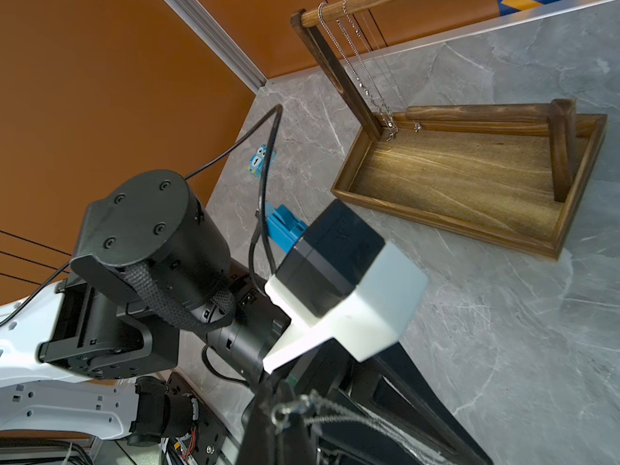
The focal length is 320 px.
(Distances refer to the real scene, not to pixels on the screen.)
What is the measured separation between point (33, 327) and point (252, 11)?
75.5 cm

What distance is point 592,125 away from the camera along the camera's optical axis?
37.4 cm

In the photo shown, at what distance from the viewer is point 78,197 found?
2.123 feet

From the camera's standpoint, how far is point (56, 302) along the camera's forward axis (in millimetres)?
215

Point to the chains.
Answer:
[357, 74]

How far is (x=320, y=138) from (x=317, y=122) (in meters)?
0.05

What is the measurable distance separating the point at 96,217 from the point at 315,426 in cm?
15.9

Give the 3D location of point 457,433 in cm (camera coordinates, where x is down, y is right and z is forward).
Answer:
(9.6, 7.4, 17.6)

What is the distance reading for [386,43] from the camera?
0.69 meters

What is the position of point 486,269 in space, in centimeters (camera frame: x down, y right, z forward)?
(4.0, 20.9, 40.7)

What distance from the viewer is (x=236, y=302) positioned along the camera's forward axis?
20.3 cm

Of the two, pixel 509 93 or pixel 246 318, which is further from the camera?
pixel 509 93

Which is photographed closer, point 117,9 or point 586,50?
point 586,50

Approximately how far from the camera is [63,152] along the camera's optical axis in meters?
0.61

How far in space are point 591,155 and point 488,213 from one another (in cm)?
10.8

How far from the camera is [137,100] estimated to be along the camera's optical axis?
2.305 ft

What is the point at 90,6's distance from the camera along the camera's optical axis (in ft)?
1.99

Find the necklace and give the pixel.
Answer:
(346, 419)

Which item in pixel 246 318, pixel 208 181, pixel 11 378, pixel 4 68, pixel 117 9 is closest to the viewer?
pixel 246 318
